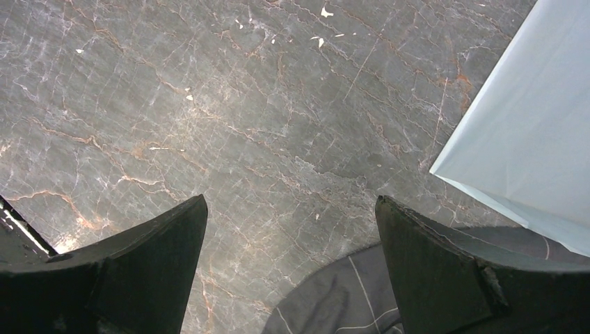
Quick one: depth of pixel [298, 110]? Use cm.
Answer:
Roughly 27.5 centimetres.
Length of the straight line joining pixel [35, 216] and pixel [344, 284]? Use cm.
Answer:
Roughly 31.2 centimetres.
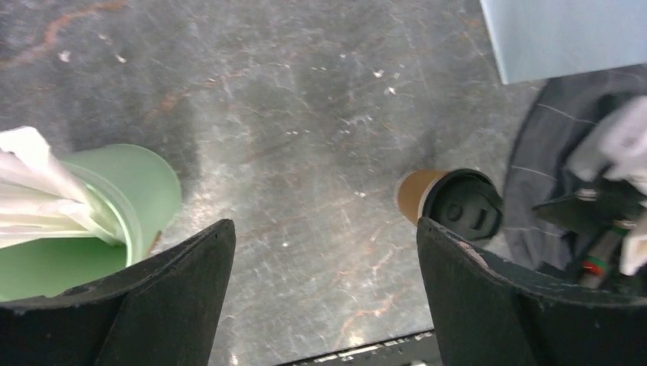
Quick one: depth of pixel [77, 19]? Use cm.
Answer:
Roughly 30.7 centimetres.
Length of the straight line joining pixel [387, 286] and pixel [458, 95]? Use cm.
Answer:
Roughly 26.2 centimetres.
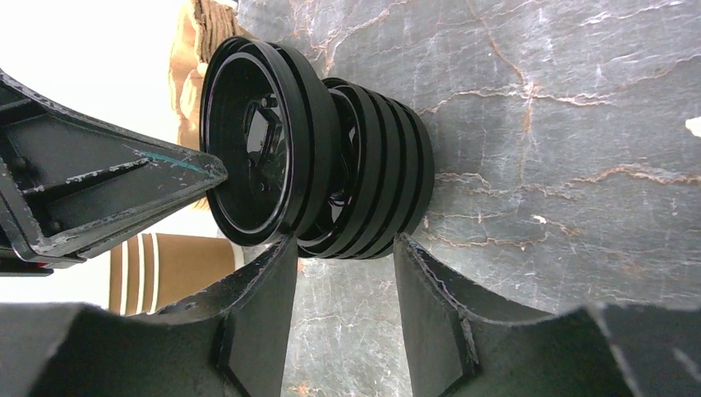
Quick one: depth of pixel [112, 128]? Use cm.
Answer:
Roughly 16.2 centimetres.
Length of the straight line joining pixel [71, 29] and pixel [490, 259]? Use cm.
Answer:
Roughly 52.9 centimetres.
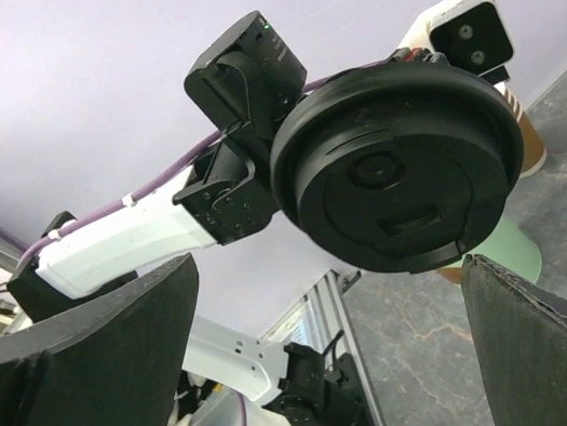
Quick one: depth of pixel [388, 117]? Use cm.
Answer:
Roughly 13.8 centimetres.
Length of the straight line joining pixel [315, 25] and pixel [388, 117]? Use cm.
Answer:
Roughly 62.1 centimetres.
